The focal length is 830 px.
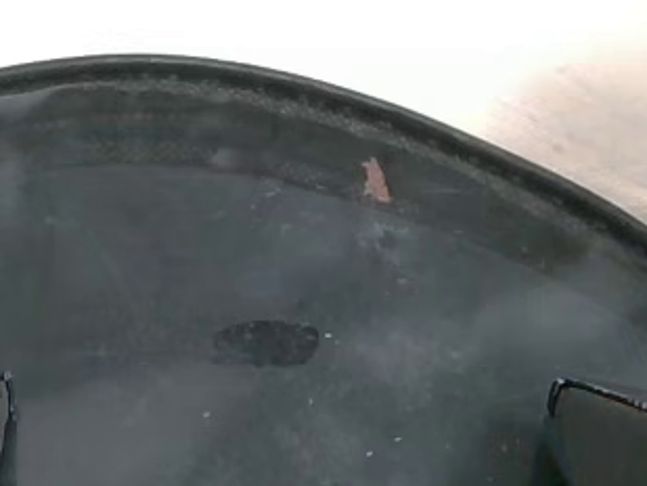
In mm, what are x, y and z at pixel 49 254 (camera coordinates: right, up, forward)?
(-41, -2, 119)

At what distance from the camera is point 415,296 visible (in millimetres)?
127

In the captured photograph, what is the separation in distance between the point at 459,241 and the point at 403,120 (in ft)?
0.085

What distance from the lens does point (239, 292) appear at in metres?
0.121

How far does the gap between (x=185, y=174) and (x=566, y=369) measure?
6.6 centimetres

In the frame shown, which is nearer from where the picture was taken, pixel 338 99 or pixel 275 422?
pixel 275 422

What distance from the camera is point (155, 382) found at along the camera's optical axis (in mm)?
109

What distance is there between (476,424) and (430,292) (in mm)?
23

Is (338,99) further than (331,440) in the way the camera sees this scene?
Yes

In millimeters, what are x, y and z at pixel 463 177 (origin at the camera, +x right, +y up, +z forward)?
(23, 11, 146)

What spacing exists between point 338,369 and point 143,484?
3.2cm

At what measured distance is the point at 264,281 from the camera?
12.3 cm

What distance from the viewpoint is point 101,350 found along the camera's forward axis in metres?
0.110

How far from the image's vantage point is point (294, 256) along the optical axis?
128 mm

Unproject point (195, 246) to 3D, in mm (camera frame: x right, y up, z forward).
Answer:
(-20, -1, 126)

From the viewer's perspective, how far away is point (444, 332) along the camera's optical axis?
0.124m

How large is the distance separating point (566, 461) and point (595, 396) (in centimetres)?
1.4

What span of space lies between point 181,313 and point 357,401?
0.028 metres

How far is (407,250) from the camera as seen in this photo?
134mm

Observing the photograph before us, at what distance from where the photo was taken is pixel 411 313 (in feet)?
0.409

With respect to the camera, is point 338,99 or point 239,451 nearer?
point 239,451
